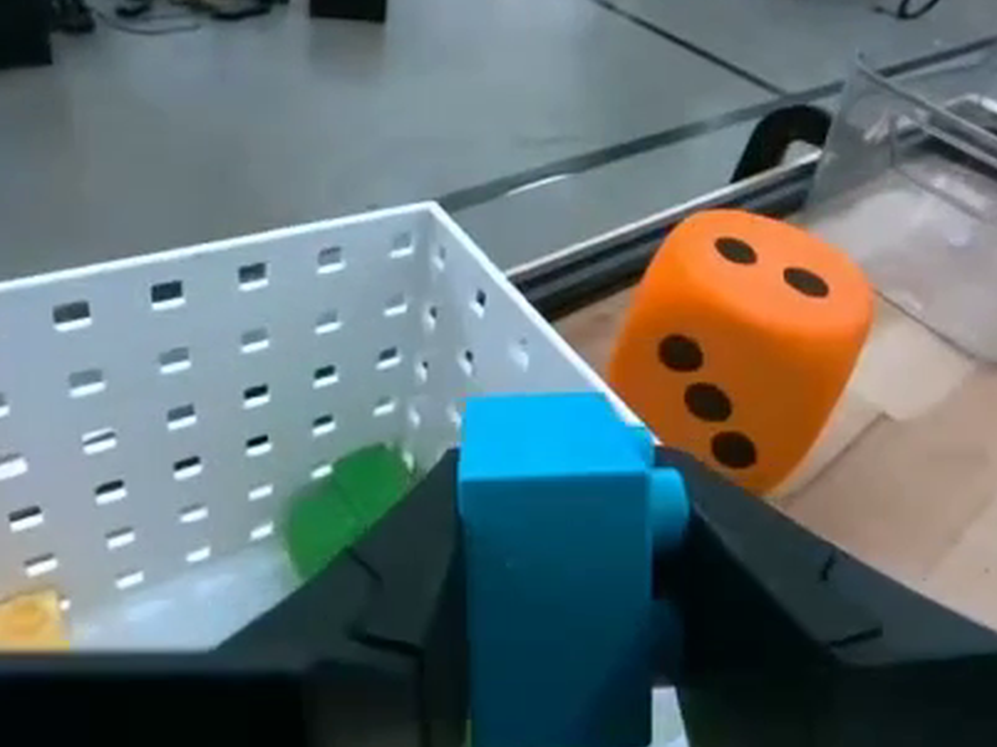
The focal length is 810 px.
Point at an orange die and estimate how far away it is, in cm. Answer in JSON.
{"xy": [747, 321], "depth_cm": 27.6}
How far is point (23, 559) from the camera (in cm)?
20.9
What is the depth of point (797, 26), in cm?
350.6
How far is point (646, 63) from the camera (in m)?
2.917
